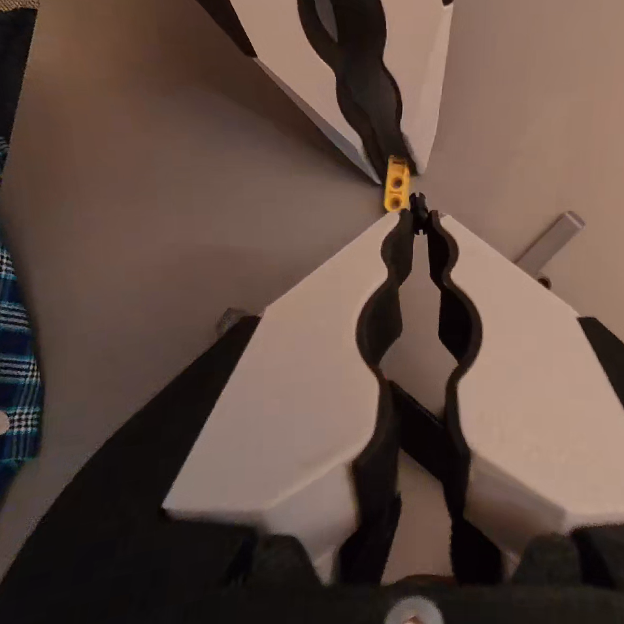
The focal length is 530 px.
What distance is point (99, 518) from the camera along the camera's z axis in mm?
71

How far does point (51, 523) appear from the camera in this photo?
72 mm

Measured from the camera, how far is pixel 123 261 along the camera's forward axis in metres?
0.25

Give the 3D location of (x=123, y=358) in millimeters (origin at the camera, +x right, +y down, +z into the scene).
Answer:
(-76, 18, 248)

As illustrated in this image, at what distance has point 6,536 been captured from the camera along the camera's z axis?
266 millimetres

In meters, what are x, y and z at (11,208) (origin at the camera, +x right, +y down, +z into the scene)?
(-0.130, -0.049, 0.268)

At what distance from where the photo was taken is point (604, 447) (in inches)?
2.62

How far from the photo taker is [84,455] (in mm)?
254

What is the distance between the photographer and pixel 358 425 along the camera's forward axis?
7.6cm

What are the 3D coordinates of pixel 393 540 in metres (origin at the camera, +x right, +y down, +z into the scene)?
(0.033, 0.086, 0.206)

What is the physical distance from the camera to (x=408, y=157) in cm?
19.8

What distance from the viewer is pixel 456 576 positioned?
19.8 centimetres
